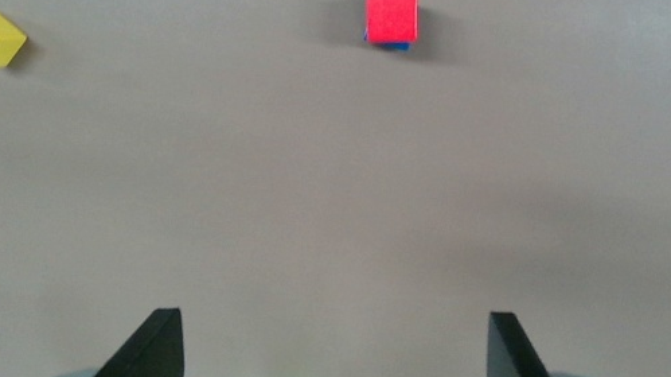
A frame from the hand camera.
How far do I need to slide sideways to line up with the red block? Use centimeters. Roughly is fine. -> right: 3 centimetres
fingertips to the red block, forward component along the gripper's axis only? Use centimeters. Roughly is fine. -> approx. 37 centimetres
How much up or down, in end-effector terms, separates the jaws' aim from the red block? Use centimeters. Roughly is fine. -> up: 14 centimetres
